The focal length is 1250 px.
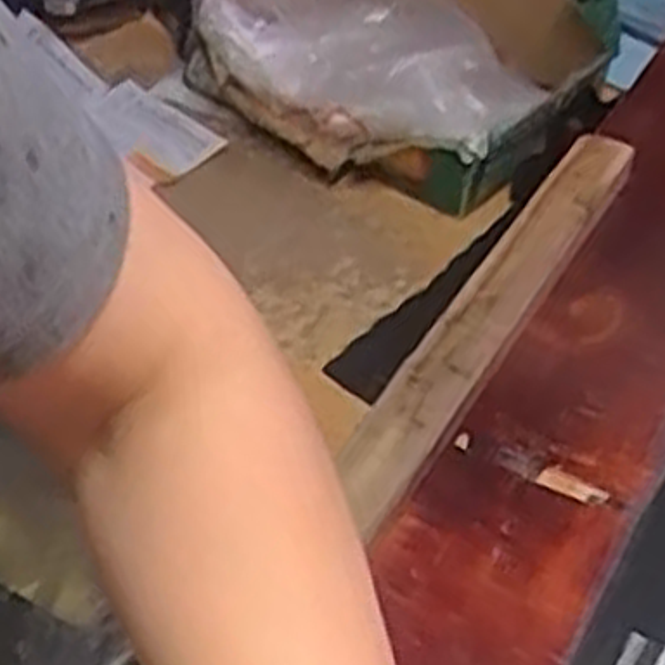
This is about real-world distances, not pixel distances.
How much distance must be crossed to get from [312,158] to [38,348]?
0.752 metres

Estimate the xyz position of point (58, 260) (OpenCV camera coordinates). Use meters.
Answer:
(-0.063, -0.016, 0.284)

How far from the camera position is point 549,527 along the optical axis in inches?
21.79

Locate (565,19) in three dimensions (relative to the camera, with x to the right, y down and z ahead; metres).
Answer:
(0.195, -0.262, 1.098)

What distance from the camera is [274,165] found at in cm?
105.8

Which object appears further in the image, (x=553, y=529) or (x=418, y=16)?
(x=418, y=16)

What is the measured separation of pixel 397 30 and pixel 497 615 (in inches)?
23.80

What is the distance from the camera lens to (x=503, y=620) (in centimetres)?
50.7

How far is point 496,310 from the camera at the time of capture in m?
0.641

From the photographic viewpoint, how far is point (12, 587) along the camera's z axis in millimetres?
1221

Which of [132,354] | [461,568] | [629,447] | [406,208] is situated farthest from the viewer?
[406,208]

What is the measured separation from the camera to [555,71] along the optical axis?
1.110m

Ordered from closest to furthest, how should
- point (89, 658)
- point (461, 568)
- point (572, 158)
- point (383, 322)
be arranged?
point (461, 568), point (572, 158), point (383, 322), point (89, 658)

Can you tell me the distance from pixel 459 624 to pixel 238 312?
22.0cm

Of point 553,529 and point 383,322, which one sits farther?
point 383,322

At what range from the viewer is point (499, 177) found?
3.293 ft

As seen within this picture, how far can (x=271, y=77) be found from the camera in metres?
1.025

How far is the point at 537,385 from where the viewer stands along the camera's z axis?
2.048 feet

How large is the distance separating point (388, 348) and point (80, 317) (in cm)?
63.8

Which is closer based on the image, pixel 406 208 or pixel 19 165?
pixel 19 165

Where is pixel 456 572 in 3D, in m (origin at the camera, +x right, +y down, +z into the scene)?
(0.051, 0.100, 0.522)

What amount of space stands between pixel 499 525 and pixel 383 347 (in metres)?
0.388

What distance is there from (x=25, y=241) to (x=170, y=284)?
53mm
